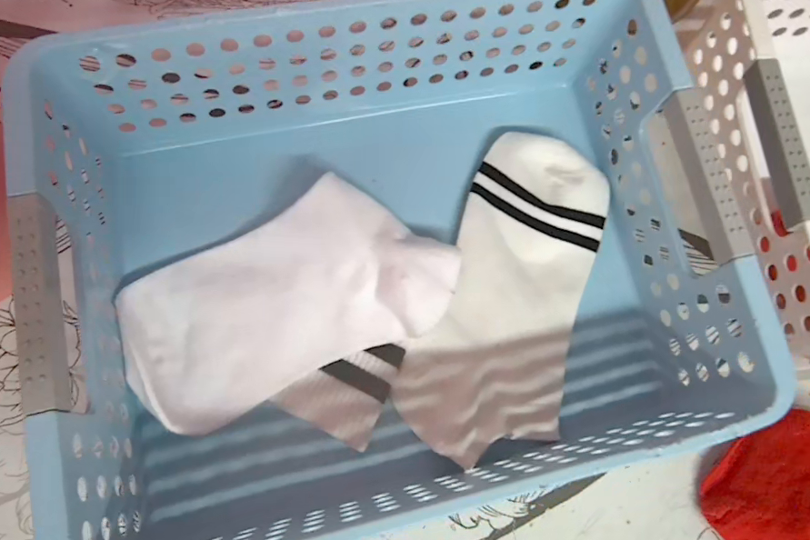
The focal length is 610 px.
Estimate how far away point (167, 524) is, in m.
0.285
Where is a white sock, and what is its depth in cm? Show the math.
Pixel: (330, 283)
Opposite edges: (132, 389), (410, 233)
Size in the image = sqrt((410 - 132)^2 + (389 - 233)^2) = 319 px
True size: about 14.9 cm
Distance from the camera = focal length * true size / size in the image = 610 * 14.9 / 319 = 28.5 cm
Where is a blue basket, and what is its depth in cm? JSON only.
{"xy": [178, 124], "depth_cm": 32.1}
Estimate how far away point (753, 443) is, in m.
0.328
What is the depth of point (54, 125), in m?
0.263
